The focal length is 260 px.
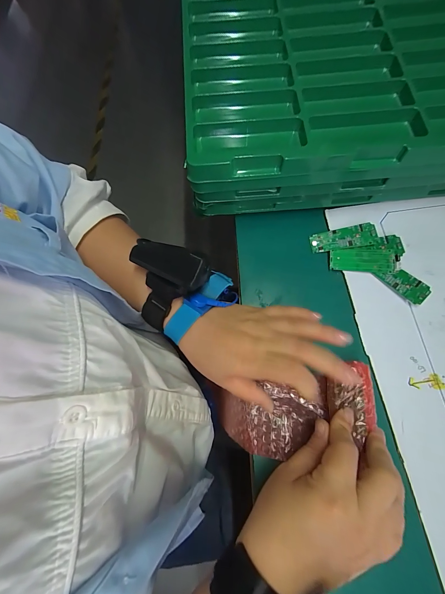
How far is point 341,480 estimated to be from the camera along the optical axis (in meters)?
0.182

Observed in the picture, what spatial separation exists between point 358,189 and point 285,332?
0.632ft

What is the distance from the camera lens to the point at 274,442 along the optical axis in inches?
9.66

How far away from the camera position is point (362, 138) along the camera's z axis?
0.822 feet

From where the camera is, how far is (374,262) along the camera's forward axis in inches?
11.55

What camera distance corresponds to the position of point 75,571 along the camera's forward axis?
0.120 metres

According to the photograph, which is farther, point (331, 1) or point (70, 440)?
point (331, 1)

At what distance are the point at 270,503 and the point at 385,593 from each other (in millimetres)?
225

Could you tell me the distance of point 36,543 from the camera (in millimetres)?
110

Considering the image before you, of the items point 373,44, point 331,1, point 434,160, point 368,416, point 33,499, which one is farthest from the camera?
point 331,1

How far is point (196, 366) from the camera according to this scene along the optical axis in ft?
0.812

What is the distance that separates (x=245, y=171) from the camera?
0.255 metres

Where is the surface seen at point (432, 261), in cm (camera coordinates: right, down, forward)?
(24.1, -4.1, 29.5)

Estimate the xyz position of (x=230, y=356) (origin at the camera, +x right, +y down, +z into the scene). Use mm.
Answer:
(7, 52, 223)

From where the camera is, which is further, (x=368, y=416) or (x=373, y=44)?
(x=373, y=44)

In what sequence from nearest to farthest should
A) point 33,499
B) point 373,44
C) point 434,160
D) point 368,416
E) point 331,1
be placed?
point 33,499
point 368,416
point 434,160
point 373,44
point 331,1

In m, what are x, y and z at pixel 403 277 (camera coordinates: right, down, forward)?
(0.202, -0.022, 0.287)

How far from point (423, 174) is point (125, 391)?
350mm

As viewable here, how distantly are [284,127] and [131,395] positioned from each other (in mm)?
289

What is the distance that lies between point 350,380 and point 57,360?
0.202 m

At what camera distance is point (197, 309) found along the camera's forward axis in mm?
236

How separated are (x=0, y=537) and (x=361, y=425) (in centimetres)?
24.4

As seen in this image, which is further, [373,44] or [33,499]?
[373,44]
